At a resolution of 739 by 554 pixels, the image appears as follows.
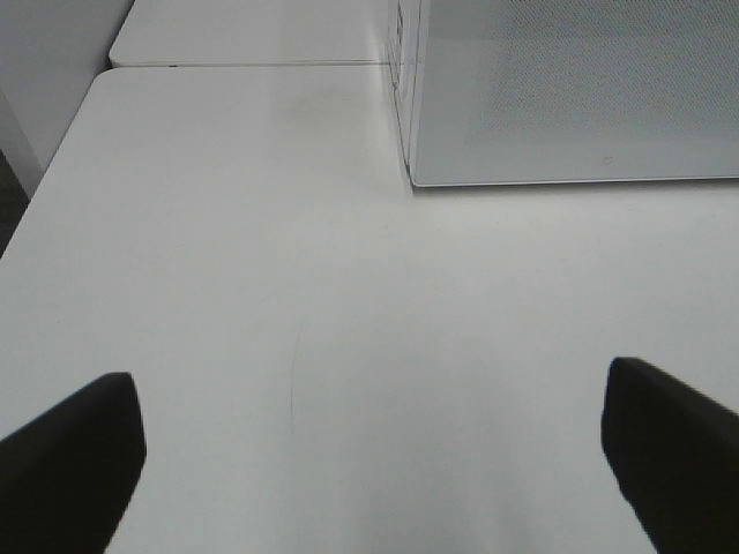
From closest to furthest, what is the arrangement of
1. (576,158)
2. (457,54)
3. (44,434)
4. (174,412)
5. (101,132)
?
(44,434), (174,412), (457,54), (576,158), (101,132)

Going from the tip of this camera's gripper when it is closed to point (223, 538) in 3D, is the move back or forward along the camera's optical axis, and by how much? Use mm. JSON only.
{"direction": "forward", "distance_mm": 221}

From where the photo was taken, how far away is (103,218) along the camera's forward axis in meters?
0.530

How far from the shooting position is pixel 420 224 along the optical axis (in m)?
0.525

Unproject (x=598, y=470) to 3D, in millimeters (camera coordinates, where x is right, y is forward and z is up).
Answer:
(149, 370, -141)

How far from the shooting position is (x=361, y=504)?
35.5 cm

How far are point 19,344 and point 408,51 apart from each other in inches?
15.07

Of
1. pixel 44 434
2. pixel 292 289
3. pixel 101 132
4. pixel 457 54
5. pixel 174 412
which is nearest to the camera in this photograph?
pixel 44 434

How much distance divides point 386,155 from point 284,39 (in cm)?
27.9

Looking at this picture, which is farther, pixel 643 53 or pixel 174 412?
pixel 643 53

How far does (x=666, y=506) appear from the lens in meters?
0.100

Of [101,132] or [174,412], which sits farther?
[101,132]

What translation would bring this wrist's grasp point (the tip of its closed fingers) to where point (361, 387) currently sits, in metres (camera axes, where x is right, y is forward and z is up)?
(-0.004, 0.290, -0.066)

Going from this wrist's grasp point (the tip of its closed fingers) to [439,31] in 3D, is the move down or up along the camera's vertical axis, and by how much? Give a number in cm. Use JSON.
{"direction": "up", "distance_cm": 19.4}

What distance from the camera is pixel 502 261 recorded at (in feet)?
1.613

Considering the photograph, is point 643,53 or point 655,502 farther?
point 643,53

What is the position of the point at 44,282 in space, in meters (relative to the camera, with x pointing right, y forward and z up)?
(-0.268, 0.478, -0.025)

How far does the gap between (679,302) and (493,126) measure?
0.682 feet

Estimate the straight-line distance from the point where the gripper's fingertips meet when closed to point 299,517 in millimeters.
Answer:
267

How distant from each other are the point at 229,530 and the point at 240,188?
0.316m

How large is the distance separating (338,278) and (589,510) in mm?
246

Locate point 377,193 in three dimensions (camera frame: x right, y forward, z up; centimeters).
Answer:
(0.9, 55.4, 5.7)

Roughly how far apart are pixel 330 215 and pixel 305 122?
0.498 ft

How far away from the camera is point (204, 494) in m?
0.360

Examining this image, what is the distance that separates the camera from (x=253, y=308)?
459 mm

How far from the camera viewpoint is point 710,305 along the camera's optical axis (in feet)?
1.510

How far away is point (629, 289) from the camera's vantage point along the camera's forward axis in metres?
0.472
